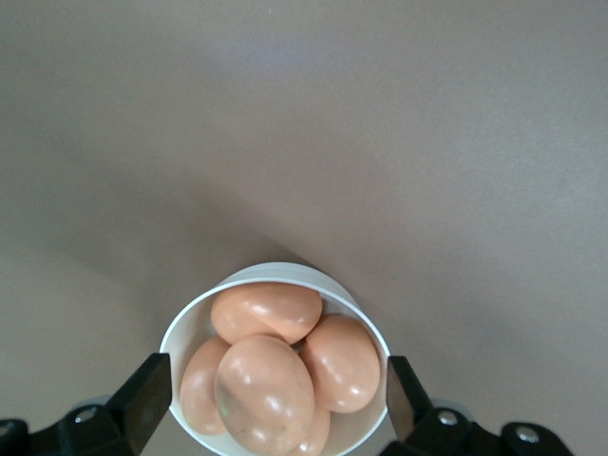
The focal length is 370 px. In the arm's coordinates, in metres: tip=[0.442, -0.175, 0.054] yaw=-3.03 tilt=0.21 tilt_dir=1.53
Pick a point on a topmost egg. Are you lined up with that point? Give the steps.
Topmost egg: at (264, 391)
Going straight down, the gripper lands at: (282, 363)
Gap right in the picture ~ -0.008 m
Gap up in the picture ~ -0.007 m
Picture right, in the arm's axes = (cos(yaw), sin(yaw)) = (cos(-3.03), sin(-3.03)) = (-0.994, -0.111)
Picture up, in the arm's axes = (-sin(yaw), cos(yaw)) = (0.111, -0.994)
Move = gap right * picture right + gap up * picture up = -0.008 * (-0.994, -0.111) + (-0.007) * (0.111, -0.994) = (0.007, 0.008) m
Target = tip + move = (0.442, -0.175) + (0.007, 0.008) = (0.449, -0.167) m
Distance to move = sqrt(0.007**2 + 0.008**2) = 0.011 m
Lined up (within 0.02 m)? 0.011 < 0.02, so yes
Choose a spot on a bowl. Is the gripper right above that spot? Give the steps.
Bowl: at (286, 277)
Going straight down, the gripper lands at: (282, 363)
Gap right in the picture ~ 0.000 m
Gap up in the picture ~ 0.030 m
Picture right, in the arm's axes = (cos(yaw), sin(yaw)) = (cos(-3.03), sin(-3.03)) = (-0.994, -0.111)
Picture up, in the arm's axes = (-sin(yaw), cos(yaw)) = (0.111, -0.994)
Move = gap right * picture right + gap up * picture up = 0.000 * (-0.994, -0.111) + 0.030 * (0.111, -0.994) = (0.003, -0.030) m
Target = tip + move = (0.442, -0.175) + (0.003, -0.030) = (0.445, -0.205) m
Distance to move = sqrt(0.003**2 + (-0.030)**2) = 0.030 m
Lined up (within 0.02 m)? 0.030 >= 0.02, so no
